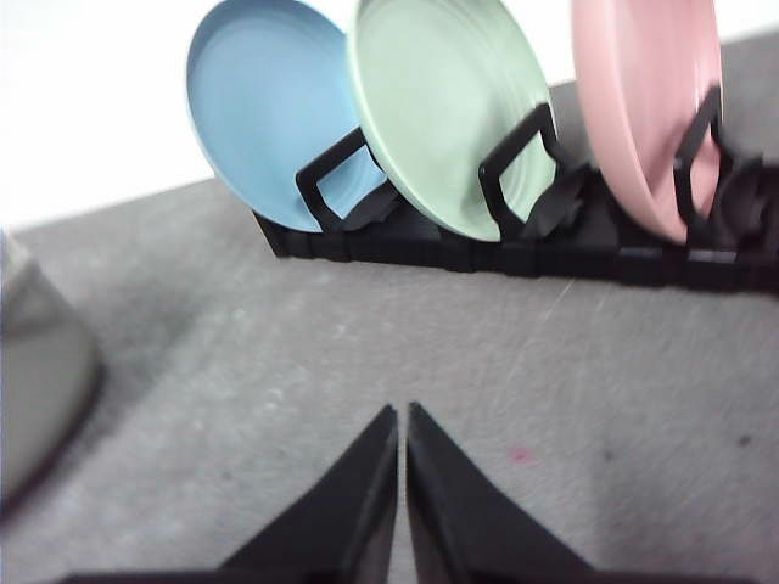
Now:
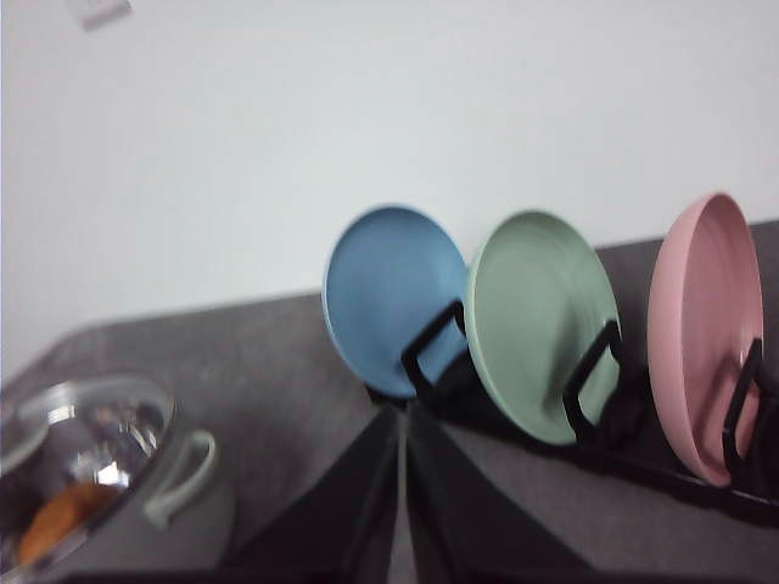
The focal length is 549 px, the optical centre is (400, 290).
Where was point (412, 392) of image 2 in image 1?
[315, 226]
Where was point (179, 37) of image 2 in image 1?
out of view
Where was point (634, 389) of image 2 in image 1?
[574, 184]
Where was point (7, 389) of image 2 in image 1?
out of view
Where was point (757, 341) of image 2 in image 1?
[715, 88]
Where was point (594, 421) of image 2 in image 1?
[523, 216]
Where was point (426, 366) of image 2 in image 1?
[333, 201]
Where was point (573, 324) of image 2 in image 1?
[500, 120]
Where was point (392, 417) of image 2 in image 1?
on the gripper
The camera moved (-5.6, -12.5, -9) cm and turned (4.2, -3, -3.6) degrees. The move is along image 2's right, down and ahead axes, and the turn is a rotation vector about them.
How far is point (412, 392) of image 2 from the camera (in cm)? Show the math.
In image 1: (315, 226)
Lens distortion: small
Corrected for the turn = (315, 226) rotated by (-4.2, 3, 3.6) degrees = (348, 263)
Disparity in y = 263 - 392 = -129 px
Pixels from centre = 263 - 290 = -27 px
Depth = (focal length · move down - pixels from centre · move ahead) / disparity = (549 · (-12.5) - (-27) · (-9)) / (-129) = (-6862.5 - 243) / (-129) = -7105.5 / (-129) = 55.1 cm
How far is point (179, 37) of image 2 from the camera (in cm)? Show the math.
In image 1: out of view, so can't triangulate
Depth by eye ≈ 75.3 cm
